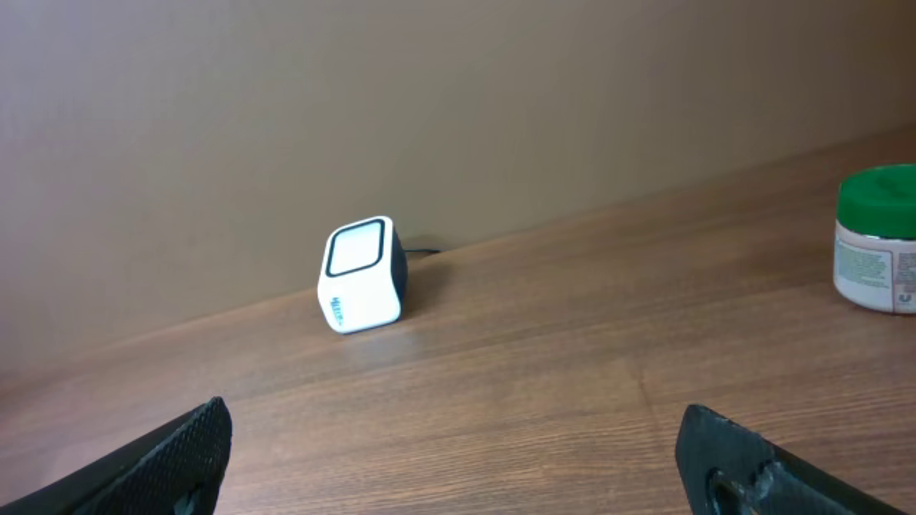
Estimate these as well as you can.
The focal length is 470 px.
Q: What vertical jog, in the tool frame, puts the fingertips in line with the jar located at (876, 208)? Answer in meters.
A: 0.022 m down.
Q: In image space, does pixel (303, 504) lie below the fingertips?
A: Yes.
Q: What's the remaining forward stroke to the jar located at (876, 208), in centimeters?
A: 20.9 cm.
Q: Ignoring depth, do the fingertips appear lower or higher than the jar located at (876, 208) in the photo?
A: Lower.
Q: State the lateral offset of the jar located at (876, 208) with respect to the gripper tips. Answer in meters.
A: 0.268 m right.
